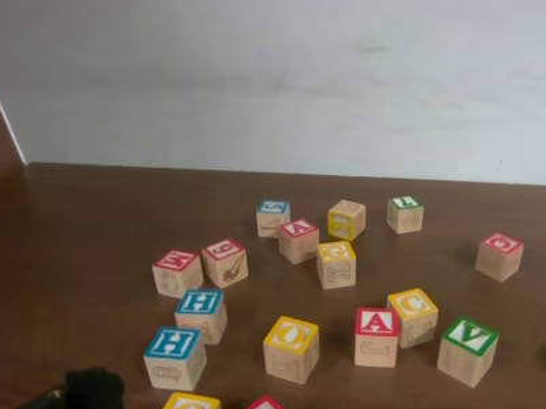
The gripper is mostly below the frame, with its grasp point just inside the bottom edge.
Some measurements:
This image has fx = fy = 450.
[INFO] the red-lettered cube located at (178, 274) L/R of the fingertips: left
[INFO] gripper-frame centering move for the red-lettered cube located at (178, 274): left: 13.7 cm / down: 12.7 cm
